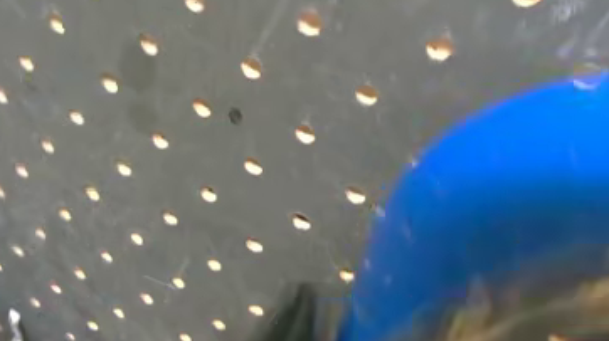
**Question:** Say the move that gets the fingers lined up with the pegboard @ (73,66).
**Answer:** Shift it 3.0 in to the left and 0.7 in up.

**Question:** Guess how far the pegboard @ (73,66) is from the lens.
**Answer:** 5.7 in, roughly.

